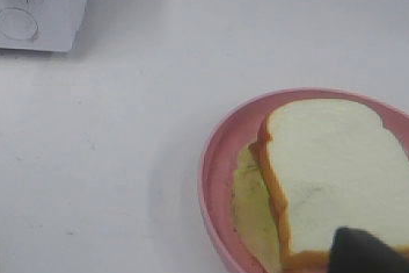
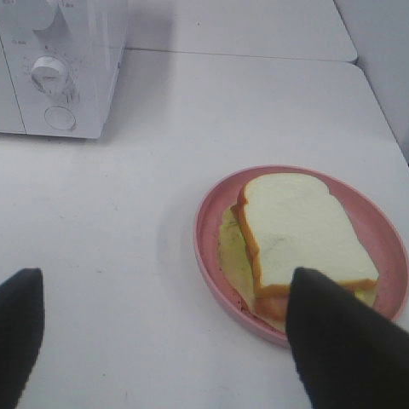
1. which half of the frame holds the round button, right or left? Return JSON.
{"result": "left"}
